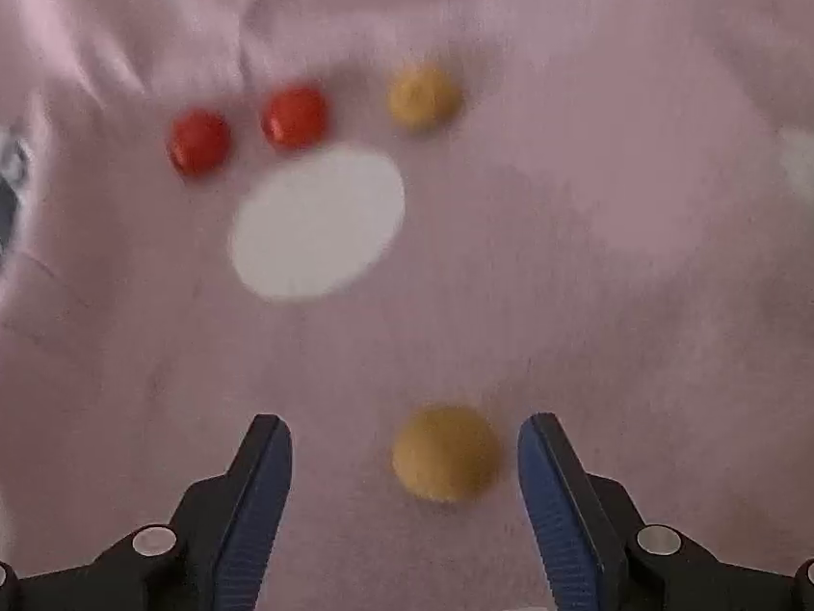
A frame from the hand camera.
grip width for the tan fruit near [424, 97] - 1.1 inches.
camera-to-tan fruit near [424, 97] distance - 8.5 inches.
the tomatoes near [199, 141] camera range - 9.2 inches.
